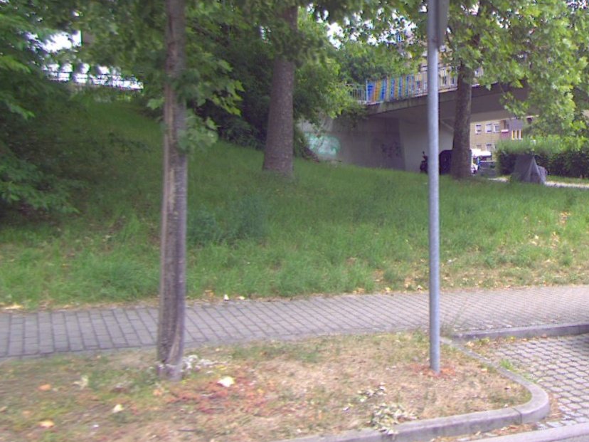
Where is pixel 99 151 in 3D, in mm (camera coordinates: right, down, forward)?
(-3127, -1119, 12308)

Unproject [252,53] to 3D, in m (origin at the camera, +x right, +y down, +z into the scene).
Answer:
(-1.24, -5.04, 22.30)

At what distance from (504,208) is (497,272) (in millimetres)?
2800

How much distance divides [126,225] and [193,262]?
2.15m

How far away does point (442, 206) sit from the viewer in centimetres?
1205

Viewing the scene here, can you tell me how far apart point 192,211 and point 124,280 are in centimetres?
215

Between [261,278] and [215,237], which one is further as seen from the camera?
[215,237]

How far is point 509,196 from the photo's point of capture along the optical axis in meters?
14.2

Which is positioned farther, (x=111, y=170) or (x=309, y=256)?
(x=111, y=170)

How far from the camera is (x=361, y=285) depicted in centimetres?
812

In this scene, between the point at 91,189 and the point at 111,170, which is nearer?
the point at 91,189

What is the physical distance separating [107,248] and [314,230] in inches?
112

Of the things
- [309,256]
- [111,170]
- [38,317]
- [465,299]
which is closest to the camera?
[38,317]

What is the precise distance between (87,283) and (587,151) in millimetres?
27296

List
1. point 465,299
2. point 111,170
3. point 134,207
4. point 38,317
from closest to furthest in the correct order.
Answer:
point 38,317
point 465,299
point 134,207
point 111,170

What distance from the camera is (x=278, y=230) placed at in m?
10.3

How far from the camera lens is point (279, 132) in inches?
578

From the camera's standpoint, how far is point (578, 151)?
30.3 meters

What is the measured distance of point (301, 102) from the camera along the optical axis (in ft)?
78.0

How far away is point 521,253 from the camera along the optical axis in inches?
387

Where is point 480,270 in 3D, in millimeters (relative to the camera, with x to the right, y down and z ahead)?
(2479, 637, 9112)

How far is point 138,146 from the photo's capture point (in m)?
15.3

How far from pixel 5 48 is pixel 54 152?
3145mm
